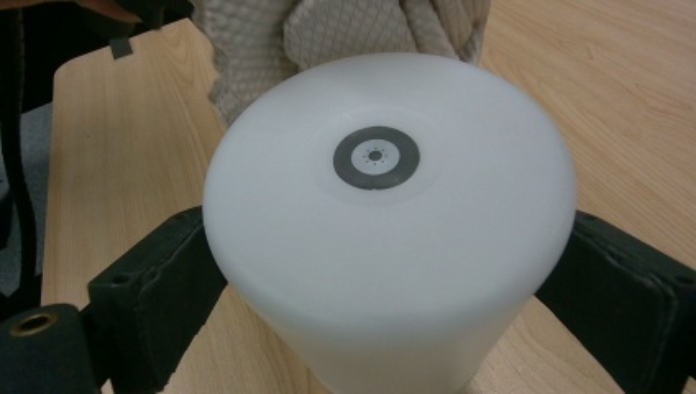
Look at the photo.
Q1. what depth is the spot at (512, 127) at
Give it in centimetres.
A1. The spot at (512, 127) has a depth from the camera of 6.8 cm.

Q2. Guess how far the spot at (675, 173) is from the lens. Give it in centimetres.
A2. In camera coordinates, the spot at (675, 173) has a depth of 20.3 cm.

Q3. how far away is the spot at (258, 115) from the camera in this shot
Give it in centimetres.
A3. Along the camera's viewing axis, the spot at (258, 115) is 7.8 cm out.

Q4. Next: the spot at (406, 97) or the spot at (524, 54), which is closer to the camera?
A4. Of the spot at (406, 97) and the spot at (524, 54), the lower depth value goes to the spot at (406, 97).

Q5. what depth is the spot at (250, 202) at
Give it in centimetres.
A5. From the viewpoint of this photo, the spot at (250, 202) is 6.4 cm away.

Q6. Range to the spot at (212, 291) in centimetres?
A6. The z-distance from the camera to the spot at (212, 291) is 8.0 cm.

